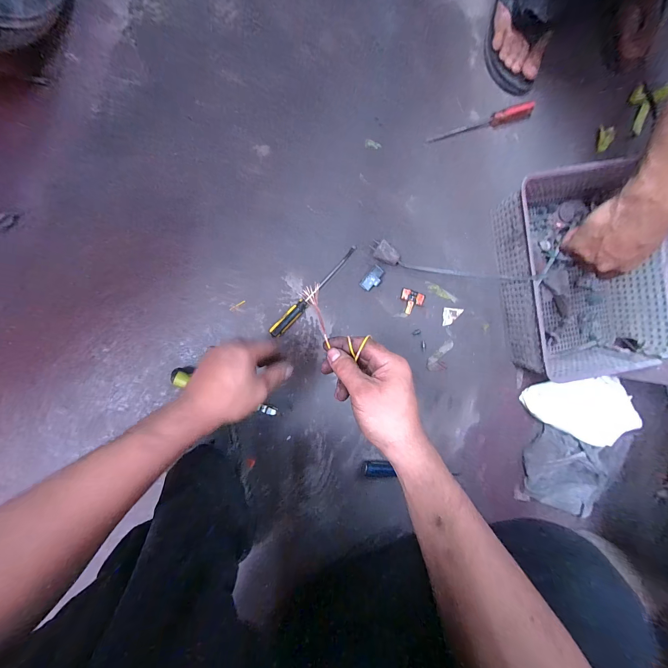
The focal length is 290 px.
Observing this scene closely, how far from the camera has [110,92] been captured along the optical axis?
1.487 ft

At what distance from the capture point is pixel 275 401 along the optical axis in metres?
0.513

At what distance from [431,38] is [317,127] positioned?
268 mm

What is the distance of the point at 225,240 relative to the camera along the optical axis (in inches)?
19.43

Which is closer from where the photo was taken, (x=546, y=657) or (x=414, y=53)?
(x=546, y=657)

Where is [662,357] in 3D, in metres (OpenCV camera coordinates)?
(0.578, 0.041, 0.512)

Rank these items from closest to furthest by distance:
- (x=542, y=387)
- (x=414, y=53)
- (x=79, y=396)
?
(x=79, y=396) < (x=414, y=53) < (x=542, y=387)

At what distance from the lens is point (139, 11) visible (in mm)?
459

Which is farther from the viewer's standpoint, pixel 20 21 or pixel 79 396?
pixel 79 396

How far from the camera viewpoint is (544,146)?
585 mm

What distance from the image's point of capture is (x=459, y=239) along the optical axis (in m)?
0.554

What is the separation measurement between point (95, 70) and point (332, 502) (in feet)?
2.652

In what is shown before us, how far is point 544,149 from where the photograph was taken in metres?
0.582

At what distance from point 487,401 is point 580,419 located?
10.34 inches

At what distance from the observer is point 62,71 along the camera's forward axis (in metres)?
0.441

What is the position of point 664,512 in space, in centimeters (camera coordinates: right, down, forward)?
(77.5, 42.0, 68.4)

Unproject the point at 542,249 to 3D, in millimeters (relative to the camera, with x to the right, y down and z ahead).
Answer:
(399, -162, 558)

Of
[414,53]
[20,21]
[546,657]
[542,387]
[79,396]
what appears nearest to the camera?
[546,657]

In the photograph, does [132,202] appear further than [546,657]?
Yes

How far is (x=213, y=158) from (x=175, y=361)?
13.46 inches

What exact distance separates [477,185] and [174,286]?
1.899ft

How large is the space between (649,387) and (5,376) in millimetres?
1282

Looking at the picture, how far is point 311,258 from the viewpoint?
1.692 feet
